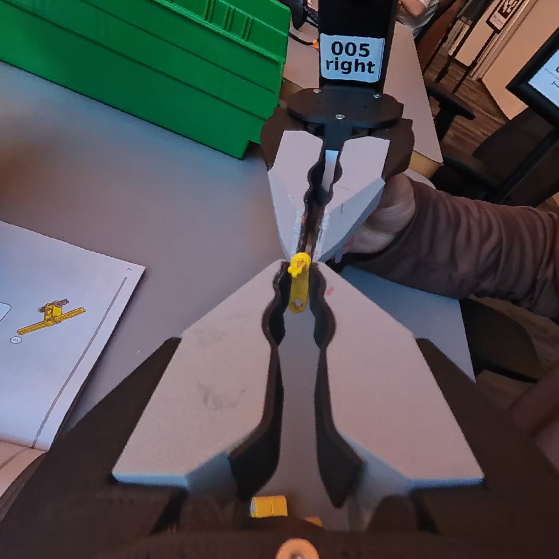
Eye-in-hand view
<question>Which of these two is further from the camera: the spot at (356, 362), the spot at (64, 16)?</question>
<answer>the spot at (64, 16)</answer>
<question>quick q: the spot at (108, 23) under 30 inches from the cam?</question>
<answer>yes</answer>
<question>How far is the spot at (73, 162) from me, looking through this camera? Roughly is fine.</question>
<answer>12 inches</answer>
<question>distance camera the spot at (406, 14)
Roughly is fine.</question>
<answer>94 inches</answer>
